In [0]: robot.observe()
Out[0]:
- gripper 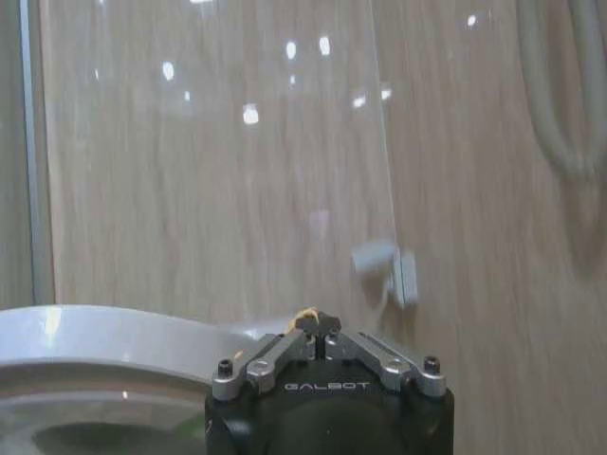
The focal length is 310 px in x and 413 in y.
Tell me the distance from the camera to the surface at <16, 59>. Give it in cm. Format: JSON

{"estimate_cm": 86.9}

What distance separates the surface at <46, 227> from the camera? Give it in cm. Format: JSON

{"estimate_cm": 85.8}

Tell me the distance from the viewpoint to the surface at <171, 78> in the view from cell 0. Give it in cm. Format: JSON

{"estimate_cm": 87.0}

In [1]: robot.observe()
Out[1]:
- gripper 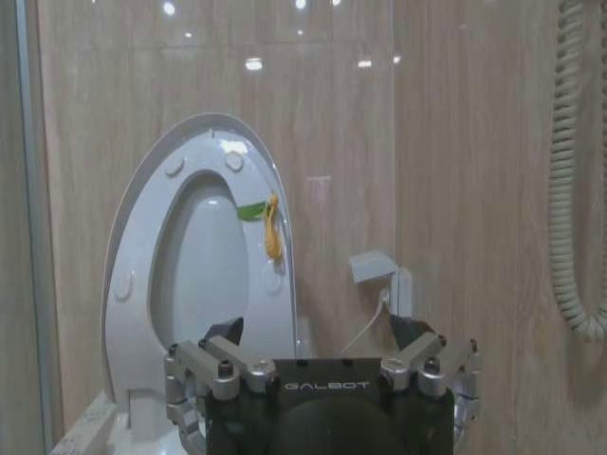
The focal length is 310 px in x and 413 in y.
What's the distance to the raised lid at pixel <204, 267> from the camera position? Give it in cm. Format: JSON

{"estimate_cm": 66.7}

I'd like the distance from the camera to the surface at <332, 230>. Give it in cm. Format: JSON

{"estimate_cm": 95.9}

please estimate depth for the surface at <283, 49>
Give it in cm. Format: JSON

{"estimate_cm": 91.8}

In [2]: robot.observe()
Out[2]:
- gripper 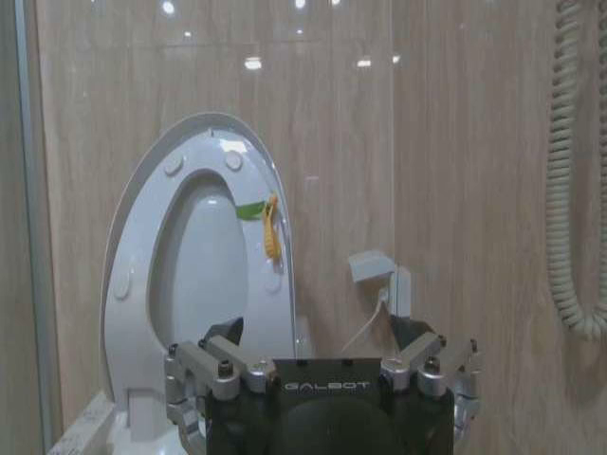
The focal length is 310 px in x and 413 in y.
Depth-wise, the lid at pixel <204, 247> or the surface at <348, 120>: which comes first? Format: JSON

{"estimate": "lid at pixel <204, 247>"}

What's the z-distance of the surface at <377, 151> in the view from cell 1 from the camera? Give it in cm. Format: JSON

{"estimate_cm": 94.1}

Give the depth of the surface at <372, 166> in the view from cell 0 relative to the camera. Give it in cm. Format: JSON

{"estimate_cm": 85.5}

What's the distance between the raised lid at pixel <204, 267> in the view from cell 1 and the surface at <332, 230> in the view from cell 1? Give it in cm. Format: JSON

{"estimate_cm": 42.7}

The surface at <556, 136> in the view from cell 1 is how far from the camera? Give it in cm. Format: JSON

{"estimate_cm": 29.5}

